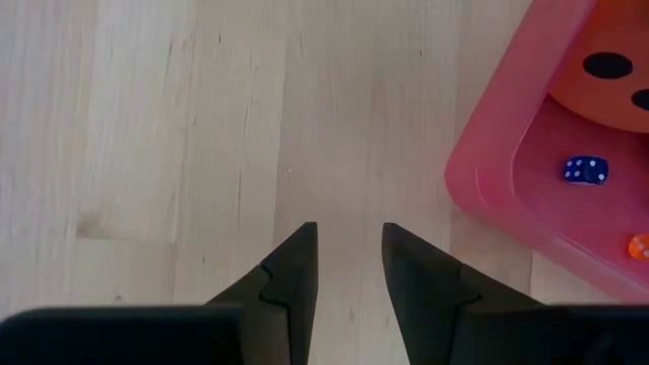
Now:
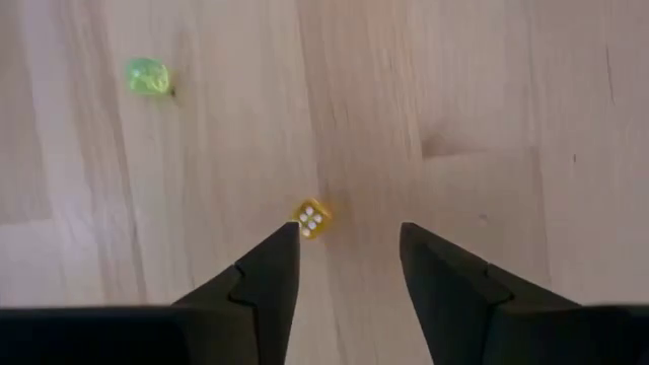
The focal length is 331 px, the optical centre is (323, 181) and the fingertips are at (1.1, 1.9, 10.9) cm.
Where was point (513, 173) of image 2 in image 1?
[152, 263]
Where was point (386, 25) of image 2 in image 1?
[68, 117]
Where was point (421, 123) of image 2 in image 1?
[81, 208]
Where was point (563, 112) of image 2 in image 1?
[201, 220]
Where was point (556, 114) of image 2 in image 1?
[195, 220]
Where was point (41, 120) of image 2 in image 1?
out of view
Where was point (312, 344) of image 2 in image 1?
out of view
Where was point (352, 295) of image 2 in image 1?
out of view
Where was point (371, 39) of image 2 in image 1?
[52, 125]
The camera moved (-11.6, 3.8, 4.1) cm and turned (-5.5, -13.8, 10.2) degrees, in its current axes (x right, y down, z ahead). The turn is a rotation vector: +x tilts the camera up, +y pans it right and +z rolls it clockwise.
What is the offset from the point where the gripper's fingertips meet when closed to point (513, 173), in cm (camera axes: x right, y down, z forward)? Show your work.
Same point in image 1: (152, 263)
Lens distortion: small
Corrected for the turn = (152, 263) rotated by (5.5, 13.8, -10.2) degrees = (258, 244)
Shift in x = 258 − 513 = -255 px
Pixels from centre = 258 − 323 = -65 px
Depth = (focal length × move right − pixels from centre × move ahead) ÷ shift = (331 × (-11.6) − (-65) × 4.1) ÷ (-255) = (-3839.6 − (-266.5)) ÷ (-255) = -3573.1 ÷ (-255) = 14.0 cm
Right of the camera = (x − centre x) × depth ÷ focal length = (513 − 323) × 14.0 ÷ 331 = 8.0 cm
Down from the camera = (y − centre y) × depth ÷ focal length = (173 − 181) × 14.0 ÷ 331 = -0.3 cm
From the fingertips = (right, down, depth) − fingertips = (8.0, -0.3, 14.0) − (1.1, 1.9, 10.9) = (6.9, -2.2, 3.1) cm
Would closing now pinch that exact spot? no
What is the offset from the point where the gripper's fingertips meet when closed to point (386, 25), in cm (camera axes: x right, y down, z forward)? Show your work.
Same point in image 1: (68, 117)
Lens distortion: small
Corrected for the turn = (68, 117) rotated by (5.5, 13.8, -10.2) degrees = (165, 129)
Shift in x = 165 − 386 = -221 px
Pixels from centre = 165 − 323 = -158 px
Depth = (focal length × move right − pixels from centre × move ahead) ÷ shift = (331 × (-11.6) − (-158) × 4.1) ÷ (-221) = (-3839.6 − (-647.8)) ÷ (-221) = -3191.8 ÷ (-221) = 14.4 cm
Right of the camera = (x − centre x) × depth ÷ focal length = (386 − 323) × 14.4 ÷ 331 = 2.7 cm
Down from the camera = (y − centre y) × depth ÷ focal length = (25 − 181) × 14.4 ÷ 331 = -6.8 cm
From the fingertips = (right, down, depth) − fingertips = (2.7, -6.8, 14.4) − (1.1, 1.9, 10.9) = (1.6, -8.7, 3.5) cm
Would closing now pinch that exact spot? no
